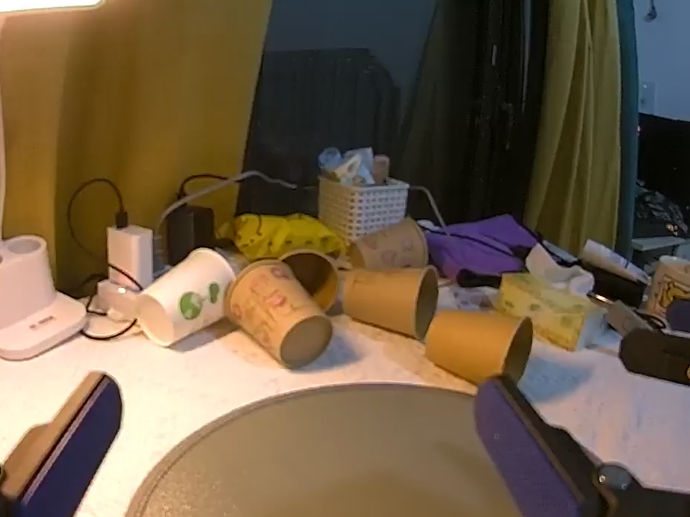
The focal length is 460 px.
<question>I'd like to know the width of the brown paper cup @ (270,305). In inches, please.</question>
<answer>2.3 inches</answer>
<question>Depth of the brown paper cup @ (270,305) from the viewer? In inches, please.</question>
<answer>15.0 inches</answer>
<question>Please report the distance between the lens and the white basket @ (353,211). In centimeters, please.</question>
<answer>56.2 centimeters</answer>
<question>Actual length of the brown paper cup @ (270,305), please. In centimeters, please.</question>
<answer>10.0 centimeters</answer>
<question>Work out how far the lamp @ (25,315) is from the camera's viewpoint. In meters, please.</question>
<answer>0.371 meters</answer>
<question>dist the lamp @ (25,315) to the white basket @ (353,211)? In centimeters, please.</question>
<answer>39.1 centimeters</answer>
